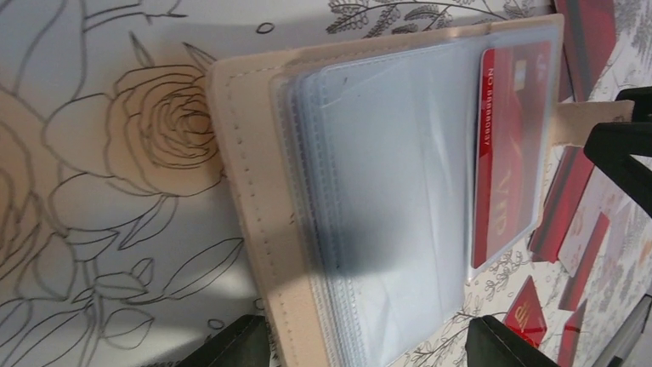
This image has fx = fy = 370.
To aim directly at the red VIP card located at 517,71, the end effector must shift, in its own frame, up.
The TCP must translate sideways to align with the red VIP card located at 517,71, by 5.6cm to the right.
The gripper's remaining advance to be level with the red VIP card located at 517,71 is 7.4cm.
